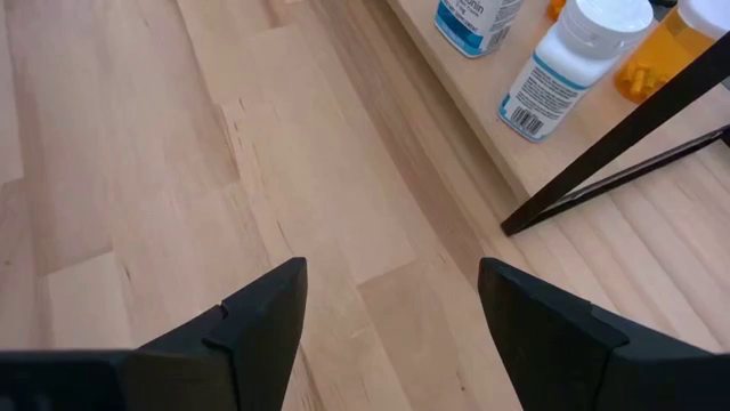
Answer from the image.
1. What side-to-side motion aligns the claw with the orange bottle @ column 696, row 24 in cm? Format: JSON Count right as positive.
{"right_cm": 18.4}
2. How far must the jaws travel forward to reach the level of the orange bottle @ column 696, row 24 in cm? Format: JSON
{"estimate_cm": 14.3}
3. Please give the horizontal and the vertical move that line up the jaws with the white bottle @ column 601, row 26. Measure in cm. Format: JSON Use signs: + is right and up.
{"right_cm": 10.4, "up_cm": 7.5}
